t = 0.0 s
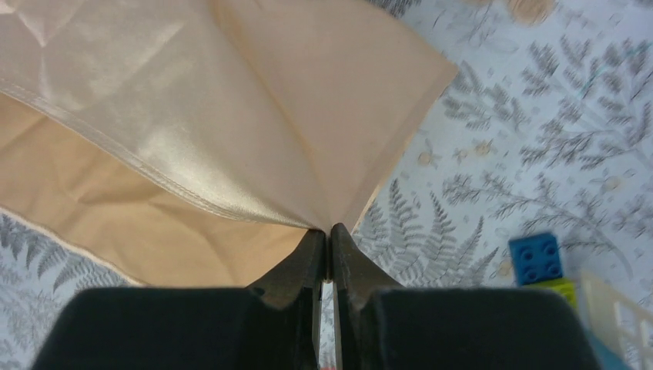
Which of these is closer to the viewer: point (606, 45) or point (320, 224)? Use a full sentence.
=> Of point (606, 45) and point (320, 224), the one in front from the camera's view is point (320, 224).
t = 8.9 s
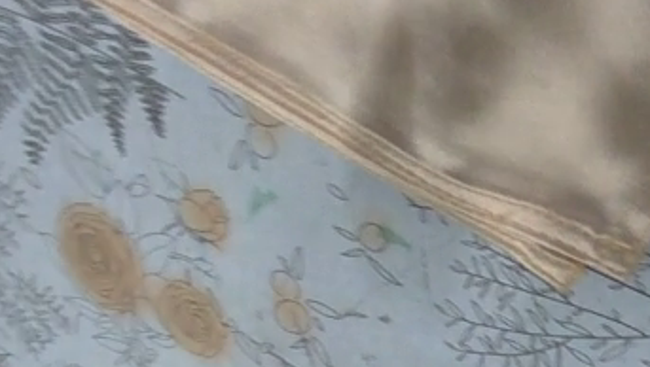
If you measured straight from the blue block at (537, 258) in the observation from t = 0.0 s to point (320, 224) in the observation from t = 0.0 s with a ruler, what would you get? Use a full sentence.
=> distance from the blue block at (537, 258) in the observation from t = 0.0 s to point (320, 224) in the observation from t = 0.0 s is roughly 19.4 cm
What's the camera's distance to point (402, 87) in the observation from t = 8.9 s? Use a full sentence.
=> Seen from the camera, point (402, 87) in the observation from t = 8.9 s lies at a depth of 18.9 cm.
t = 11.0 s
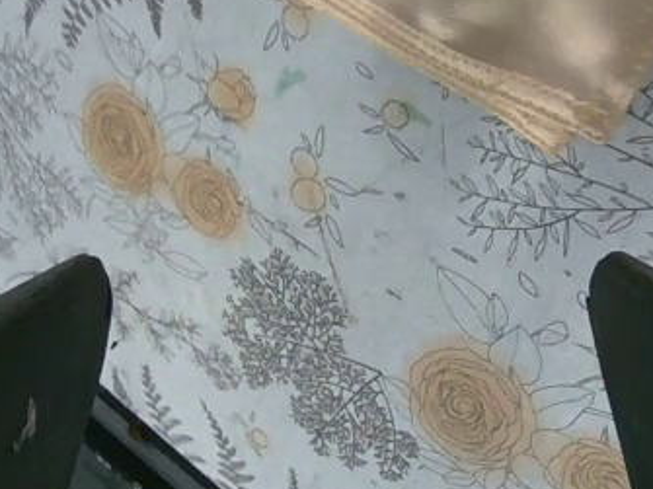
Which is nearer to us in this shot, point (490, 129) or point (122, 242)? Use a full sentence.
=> Measured from the camera, the closer of point (490, 129) and point (122, 242) is point (490, 129).
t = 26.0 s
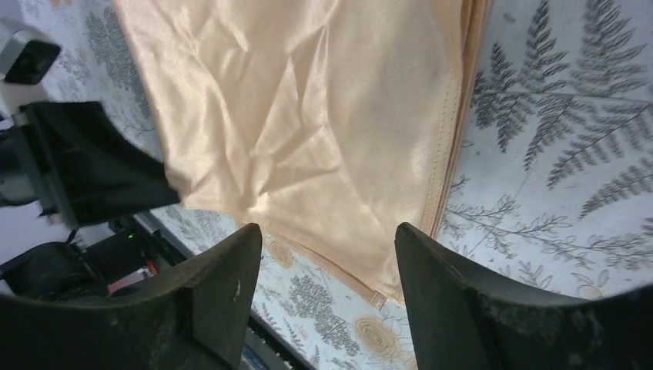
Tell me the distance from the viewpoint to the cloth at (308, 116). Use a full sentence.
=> The estimated depth of the cloth at (308, 116) from the camera is 21.4 cm.
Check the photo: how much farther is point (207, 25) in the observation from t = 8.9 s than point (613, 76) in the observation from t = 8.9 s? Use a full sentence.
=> Relative to point (613, 76) in the observation from t = 8.9 s, point (207, 25) in the observation from t = 8.9 s is further back by 5.6 cm.
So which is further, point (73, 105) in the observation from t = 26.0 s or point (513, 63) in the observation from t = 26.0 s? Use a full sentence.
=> Of point (73, 105) in the observation from t = 26.0 s and point (513, 63) in the observation from t = 26.0 s, the one with the larger depth is point (73, 105) in the observation from t = 26.0 s.
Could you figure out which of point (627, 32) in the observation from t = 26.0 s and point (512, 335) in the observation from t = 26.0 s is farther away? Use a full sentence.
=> In terms of distance to the camera, between point (627, 32) in the observation from t = 26.0 s and point (512, 335) in the observation from t = 26.0 s the larger belongs to point (627, 32) in the observation from t = 26.0 s.
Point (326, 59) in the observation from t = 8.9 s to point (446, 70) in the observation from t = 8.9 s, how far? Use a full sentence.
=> distance from point (326, 59) in the observation from t = 8.9 s to point (446, 70) in the observation from t = 8.9 s is roughly 3.1 cm
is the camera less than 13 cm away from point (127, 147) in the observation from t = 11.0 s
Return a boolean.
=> False
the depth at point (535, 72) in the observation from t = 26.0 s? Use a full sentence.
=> The camera's distance to point (535, 72) in the observation from t = 26.0 s comes out to 13.6 cm.
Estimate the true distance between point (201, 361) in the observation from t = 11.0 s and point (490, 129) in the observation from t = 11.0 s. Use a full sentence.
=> The actual distance between point (201, 361) in the observation from t = 11.0 s and point (490, 129) in the observation from t = 11.0 s is close to 15.1 cm.
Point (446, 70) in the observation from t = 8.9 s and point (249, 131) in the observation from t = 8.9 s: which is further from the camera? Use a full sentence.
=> Of the two, point (446, 70) in the observation from t = 8.9 s and point (249, 131) in the observation from t = 8.9 s, the farther is point (249, 131) in the observation from t = 8.9 s.
